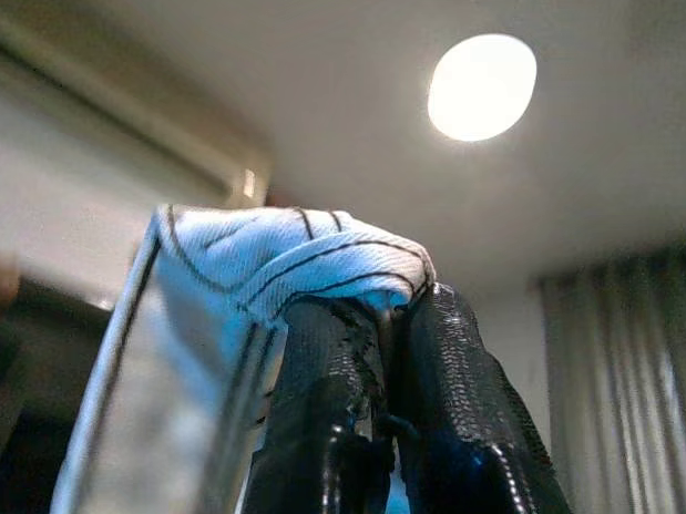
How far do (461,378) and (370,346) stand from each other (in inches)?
0.60

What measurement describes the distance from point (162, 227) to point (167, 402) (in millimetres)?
42

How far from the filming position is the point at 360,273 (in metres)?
0.08

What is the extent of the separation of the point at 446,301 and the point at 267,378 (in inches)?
2.14

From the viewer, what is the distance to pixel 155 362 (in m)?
0.11

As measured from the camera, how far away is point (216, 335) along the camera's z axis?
109mm

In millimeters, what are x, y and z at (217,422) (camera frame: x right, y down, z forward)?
(-31, 41, 110)

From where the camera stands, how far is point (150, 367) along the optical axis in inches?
4.17

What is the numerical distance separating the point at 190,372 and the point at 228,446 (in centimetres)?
2.1

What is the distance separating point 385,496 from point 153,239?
0.08 metres

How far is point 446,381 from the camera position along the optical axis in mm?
63

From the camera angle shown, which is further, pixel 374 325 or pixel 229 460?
pixel 229 460

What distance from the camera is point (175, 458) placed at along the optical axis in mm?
105

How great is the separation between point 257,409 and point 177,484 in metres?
0.02

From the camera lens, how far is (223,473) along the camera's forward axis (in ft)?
0.36

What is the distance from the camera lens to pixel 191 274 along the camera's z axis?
0.10m

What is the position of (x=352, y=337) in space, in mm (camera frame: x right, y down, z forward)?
(2, 13, 72)

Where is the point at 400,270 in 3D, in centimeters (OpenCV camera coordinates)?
(1.1, 0.3, 8.5)

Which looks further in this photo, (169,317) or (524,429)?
(169,317)

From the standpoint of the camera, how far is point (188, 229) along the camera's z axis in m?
0.11

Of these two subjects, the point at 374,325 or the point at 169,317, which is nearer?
the point at 374,325
